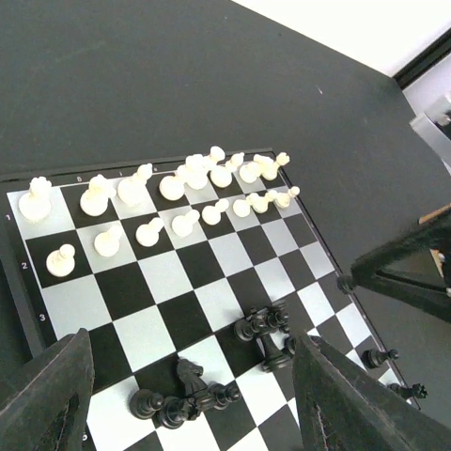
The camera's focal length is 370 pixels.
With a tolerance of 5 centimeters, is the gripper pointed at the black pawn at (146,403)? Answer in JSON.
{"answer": false}
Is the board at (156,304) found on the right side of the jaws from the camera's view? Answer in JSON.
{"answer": false}
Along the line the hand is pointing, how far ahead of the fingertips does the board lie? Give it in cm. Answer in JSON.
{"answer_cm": 12.0}
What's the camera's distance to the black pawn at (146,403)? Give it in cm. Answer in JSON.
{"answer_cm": 19.3}
